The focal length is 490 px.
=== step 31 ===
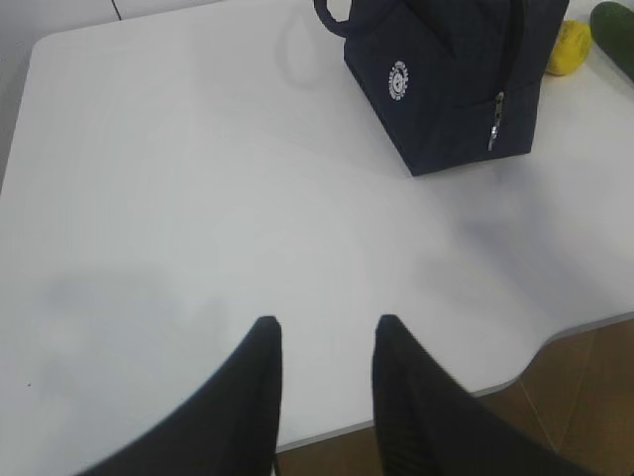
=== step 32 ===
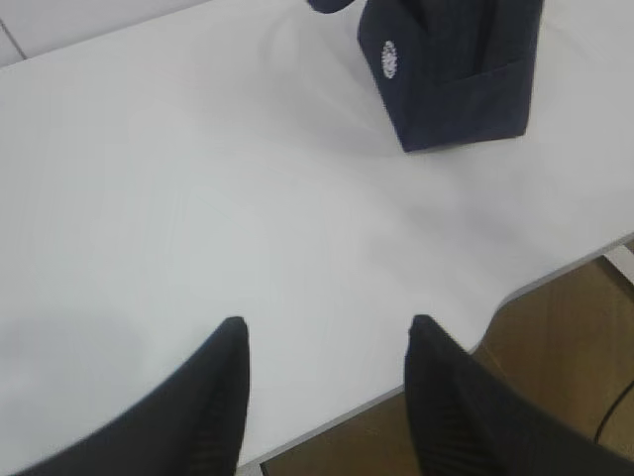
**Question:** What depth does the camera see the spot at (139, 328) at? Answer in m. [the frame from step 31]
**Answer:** 0.390m

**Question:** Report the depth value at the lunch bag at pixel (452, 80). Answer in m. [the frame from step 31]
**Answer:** 0.383m

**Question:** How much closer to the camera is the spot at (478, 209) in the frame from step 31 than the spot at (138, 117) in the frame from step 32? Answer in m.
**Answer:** 0.124m

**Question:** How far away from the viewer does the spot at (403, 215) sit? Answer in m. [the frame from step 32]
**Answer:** 0.430m

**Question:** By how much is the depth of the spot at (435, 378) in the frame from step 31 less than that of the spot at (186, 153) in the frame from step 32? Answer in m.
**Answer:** 0.422m

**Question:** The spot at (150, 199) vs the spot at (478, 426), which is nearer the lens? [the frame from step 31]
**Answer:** the spot at (478, 426)

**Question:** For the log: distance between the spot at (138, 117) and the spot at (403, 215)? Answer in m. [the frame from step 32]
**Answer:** 0.324m

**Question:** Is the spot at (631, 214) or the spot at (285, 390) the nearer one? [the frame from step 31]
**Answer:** the spot at (285, 390)

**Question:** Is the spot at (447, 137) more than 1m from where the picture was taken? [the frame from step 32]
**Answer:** no

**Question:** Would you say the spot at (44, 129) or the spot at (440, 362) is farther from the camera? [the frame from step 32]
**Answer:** the spot at (44, 129)

